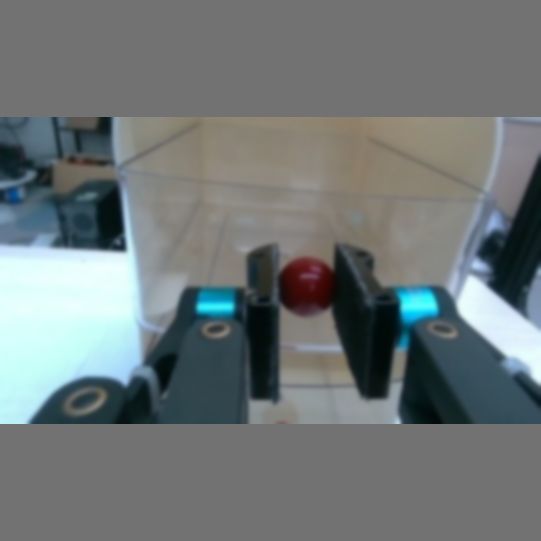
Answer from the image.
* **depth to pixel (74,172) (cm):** 218
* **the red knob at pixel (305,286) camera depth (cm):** 9
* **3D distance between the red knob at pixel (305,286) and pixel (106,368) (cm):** 20
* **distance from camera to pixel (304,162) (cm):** 26
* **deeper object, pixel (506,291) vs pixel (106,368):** pixel (506,291)
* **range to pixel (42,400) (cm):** 22
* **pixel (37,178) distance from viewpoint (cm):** 248
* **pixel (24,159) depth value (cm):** 242
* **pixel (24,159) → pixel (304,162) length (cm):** 287
